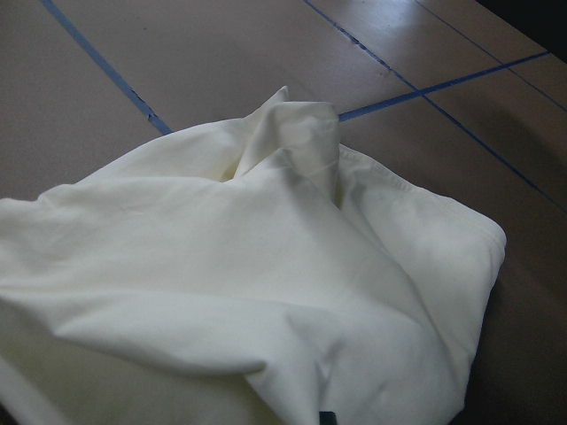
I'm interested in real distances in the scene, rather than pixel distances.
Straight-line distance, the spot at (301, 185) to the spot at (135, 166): 0.111 m.
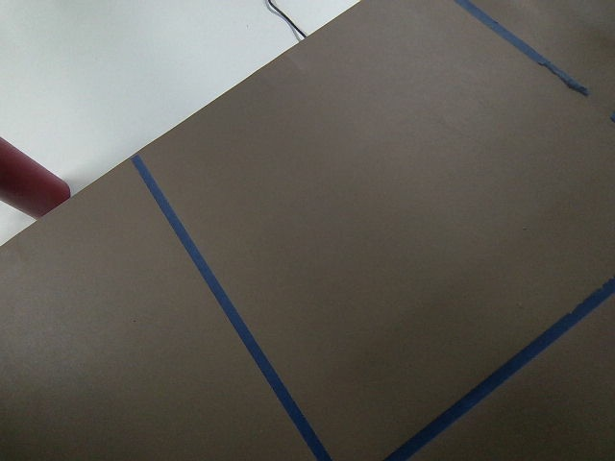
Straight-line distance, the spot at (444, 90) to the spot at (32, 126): 0.615 m.
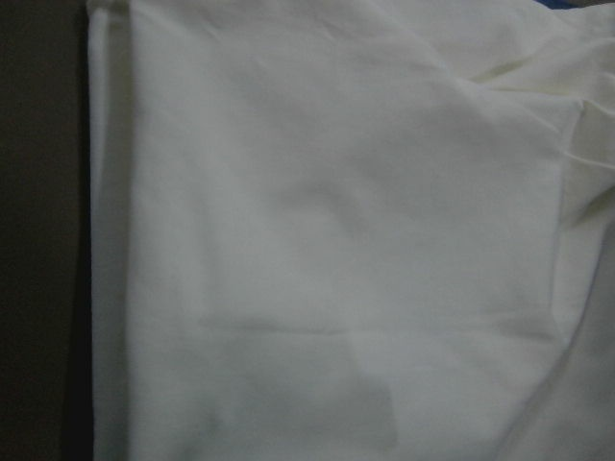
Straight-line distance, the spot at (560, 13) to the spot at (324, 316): 0.230 m.
